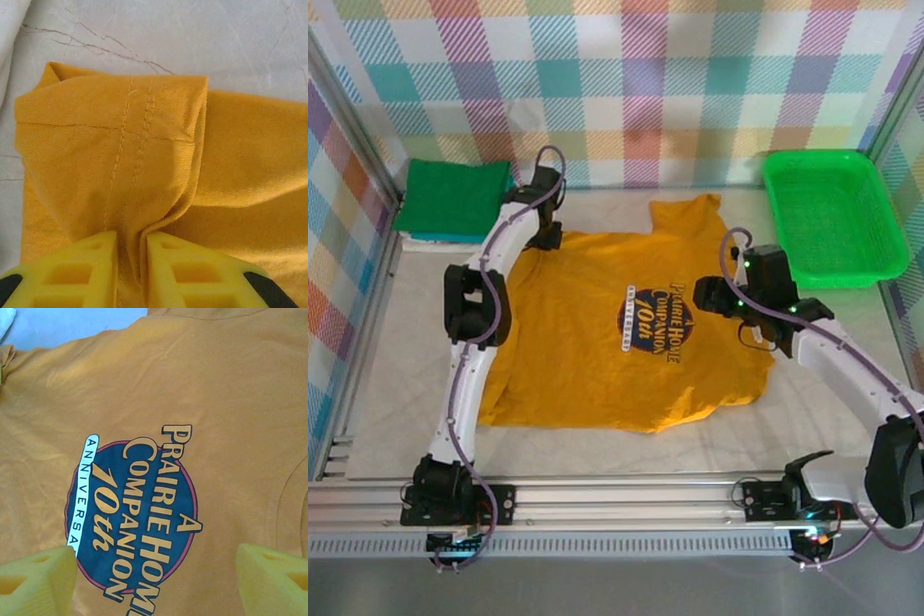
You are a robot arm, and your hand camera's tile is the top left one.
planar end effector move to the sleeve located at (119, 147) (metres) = left 0.004 and up 0.035
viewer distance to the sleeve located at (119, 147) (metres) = 0.081
